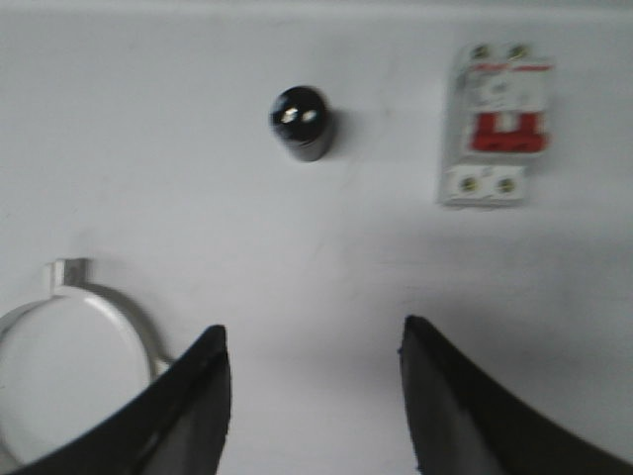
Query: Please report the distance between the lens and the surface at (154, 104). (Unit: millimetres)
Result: 303 mm
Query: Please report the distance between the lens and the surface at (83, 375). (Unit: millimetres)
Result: 297 mm
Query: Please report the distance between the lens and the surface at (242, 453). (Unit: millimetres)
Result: 283 mm
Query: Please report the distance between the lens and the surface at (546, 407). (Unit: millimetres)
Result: 272 mm
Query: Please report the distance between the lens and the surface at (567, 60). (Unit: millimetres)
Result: 283 mm
